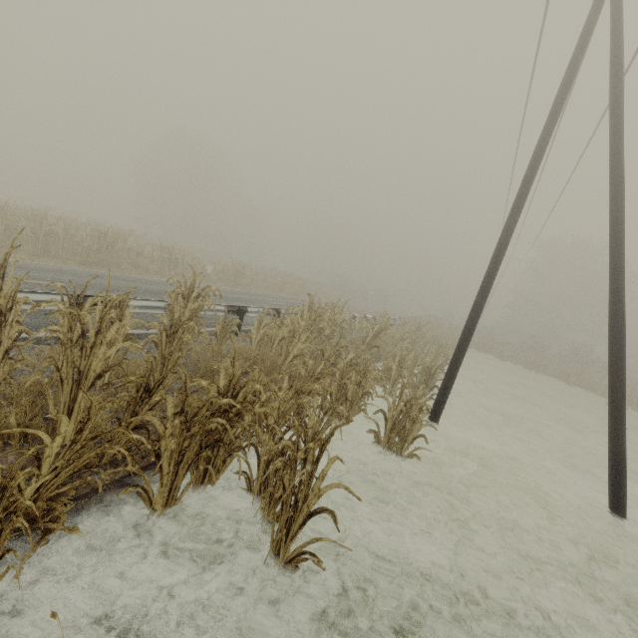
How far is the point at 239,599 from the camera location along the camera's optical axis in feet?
10.0

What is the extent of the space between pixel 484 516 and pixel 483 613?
2.16 metres

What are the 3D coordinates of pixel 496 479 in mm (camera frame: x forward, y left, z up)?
(7203, -4018, -3635)

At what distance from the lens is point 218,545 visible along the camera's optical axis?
3516 millimetres

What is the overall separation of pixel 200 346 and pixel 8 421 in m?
4.89

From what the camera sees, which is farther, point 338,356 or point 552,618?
point 338,356

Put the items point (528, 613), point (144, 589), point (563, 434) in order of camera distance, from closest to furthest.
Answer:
point (144, 589), point (528, 613), point (563, 434)

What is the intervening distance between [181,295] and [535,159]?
8.49 meters

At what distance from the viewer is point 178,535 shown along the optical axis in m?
3.49

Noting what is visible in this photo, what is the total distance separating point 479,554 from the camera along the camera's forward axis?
4.66 meters

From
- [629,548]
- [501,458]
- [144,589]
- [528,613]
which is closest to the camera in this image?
[144,589]

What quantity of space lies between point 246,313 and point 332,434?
26.1 feet

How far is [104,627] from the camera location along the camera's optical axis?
254cm

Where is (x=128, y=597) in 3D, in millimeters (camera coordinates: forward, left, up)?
(2783, 1666, -2431)

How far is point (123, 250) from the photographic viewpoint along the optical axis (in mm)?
16906

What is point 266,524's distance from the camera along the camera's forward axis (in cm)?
372

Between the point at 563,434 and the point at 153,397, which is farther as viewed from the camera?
the point at 563,434

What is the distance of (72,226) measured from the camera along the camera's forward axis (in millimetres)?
14461

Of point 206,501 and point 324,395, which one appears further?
point 324,395

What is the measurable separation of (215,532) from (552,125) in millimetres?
10136
